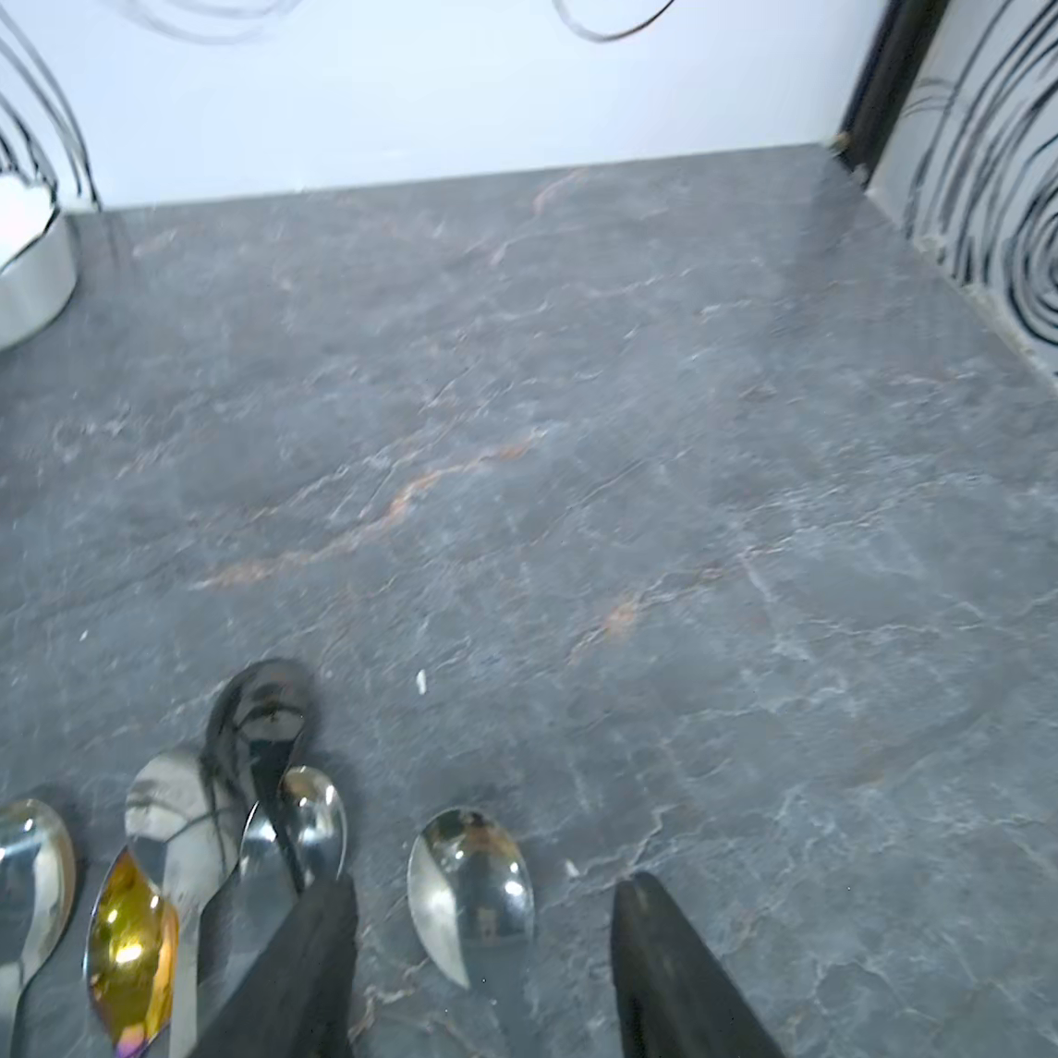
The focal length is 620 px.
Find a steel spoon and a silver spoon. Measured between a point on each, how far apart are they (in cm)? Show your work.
Steel spoon: pixel (133, 933), depth ~ 18.5 cm
Silver spoon: pixel (182, 806), depth ~ 21.5 cm
Gap in the image plane ~ 2.4 cm
Depth gap = 21.5 - 18.5 = 3.0 cm
Total distance = sqrt(gap in the image plane**2 + depth gap**2) = sqrt(2.4**2 + 3.0**2) = 3.8 cm
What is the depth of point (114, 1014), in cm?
18.1
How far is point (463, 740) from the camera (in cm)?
23.2
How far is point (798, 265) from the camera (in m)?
0.395
